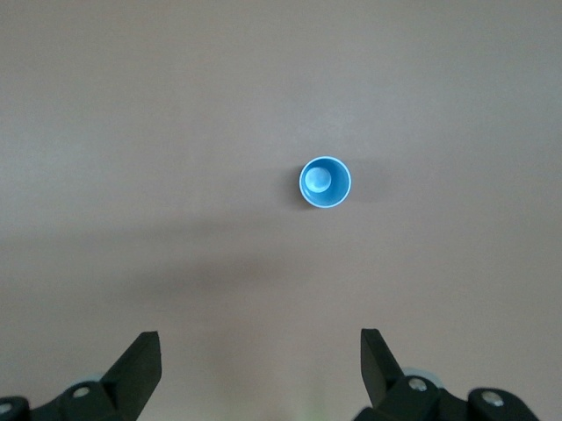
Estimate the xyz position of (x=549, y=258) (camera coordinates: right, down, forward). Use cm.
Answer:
(51.1, 8.9, 64.6)

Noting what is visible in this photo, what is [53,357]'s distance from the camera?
26.41 inches

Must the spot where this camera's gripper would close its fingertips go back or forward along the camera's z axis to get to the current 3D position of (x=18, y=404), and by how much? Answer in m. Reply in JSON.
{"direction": "back", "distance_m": 0.066}

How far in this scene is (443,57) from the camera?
0.600m

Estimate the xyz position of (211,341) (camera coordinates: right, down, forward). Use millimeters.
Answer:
(-142, 257, 670)

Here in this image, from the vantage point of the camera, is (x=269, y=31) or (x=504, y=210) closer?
(x=269, y=31)

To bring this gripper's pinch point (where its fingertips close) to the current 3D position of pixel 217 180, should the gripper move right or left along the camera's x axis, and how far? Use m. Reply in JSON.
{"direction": "left", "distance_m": 0.111}

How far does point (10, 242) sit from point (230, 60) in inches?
21.21

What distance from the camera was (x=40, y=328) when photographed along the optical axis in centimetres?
66.3

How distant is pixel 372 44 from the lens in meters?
0.598

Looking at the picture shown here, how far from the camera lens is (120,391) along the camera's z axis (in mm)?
115

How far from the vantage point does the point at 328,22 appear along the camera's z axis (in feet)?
1.945

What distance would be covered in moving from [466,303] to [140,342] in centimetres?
67.8

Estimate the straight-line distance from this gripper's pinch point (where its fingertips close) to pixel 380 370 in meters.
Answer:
0.065

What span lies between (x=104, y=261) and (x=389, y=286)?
54.9 centimetres

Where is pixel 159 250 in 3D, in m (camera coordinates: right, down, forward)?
(-0.236, 0.073, 0.646)

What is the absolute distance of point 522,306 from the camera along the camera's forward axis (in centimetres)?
65.9

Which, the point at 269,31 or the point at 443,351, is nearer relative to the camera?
the point at 269,31

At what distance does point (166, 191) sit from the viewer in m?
0.632

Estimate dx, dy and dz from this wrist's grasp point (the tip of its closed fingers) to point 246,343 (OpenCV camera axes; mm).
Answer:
(-62, 201, 506)

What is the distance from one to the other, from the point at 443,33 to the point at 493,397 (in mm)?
660

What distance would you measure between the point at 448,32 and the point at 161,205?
60.4cm

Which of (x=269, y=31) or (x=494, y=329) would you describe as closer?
(x=269, y=31)

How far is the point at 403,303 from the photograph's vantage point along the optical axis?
0.659 metres

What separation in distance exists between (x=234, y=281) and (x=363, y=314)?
0.258 meters
